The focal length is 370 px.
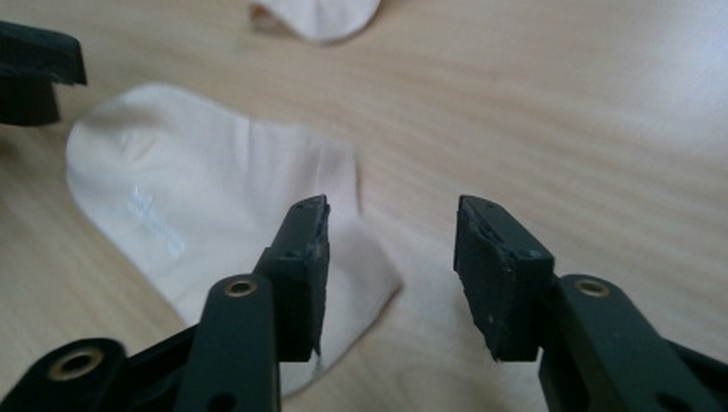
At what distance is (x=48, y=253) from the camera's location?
0.17 m

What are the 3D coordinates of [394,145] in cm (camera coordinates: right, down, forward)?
(1.2, -2.5, 15.2)

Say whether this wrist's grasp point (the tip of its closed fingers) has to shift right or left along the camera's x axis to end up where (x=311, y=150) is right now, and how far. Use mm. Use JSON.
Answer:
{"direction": "left", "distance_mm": 30}

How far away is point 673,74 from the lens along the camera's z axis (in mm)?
139

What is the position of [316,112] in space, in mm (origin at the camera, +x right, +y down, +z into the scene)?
(-21, -43, 170)

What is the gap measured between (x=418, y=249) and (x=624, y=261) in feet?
0.20

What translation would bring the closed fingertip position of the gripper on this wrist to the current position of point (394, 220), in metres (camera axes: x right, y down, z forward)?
(0.002, -0.001, 0.023)

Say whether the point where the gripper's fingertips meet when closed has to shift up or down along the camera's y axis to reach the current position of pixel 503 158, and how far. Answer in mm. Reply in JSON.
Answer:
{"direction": "up", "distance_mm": 24}

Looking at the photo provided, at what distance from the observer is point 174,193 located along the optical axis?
0.16 m

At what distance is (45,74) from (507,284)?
0.23 metres

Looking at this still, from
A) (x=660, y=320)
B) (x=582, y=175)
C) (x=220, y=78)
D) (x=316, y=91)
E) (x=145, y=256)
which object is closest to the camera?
(x=660, y=320)

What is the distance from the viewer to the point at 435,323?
0.377 ft

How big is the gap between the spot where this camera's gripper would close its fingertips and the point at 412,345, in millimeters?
37

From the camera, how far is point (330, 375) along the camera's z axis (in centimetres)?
11.4

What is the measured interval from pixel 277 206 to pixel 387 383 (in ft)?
0.25

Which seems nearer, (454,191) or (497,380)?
(497,380)

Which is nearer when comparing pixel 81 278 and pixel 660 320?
pixel 660 320

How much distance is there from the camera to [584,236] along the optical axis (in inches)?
4.62

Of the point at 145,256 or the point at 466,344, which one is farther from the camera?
the point at 145,256

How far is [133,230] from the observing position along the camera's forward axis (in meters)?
0.16

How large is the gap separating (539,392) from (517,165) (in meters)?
0.07

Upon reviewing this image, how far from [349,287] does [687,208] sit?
0.358 ft

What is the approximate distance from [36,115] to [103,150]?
0.097 feet

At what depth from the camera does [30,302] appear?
154mm

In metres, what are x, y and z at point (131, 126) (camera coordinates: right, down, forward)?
(-0.119, -0.041, 0.191)

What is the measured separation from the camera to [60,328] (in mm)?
144

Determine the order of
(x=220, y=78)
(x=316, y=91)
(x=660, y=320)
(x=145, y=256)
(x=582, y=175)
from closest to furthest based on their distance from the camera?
(x=660, y=320) < (x=582, y=175) < (x=145, y=256) < (x=316, y=91) < (x=220, y=78)
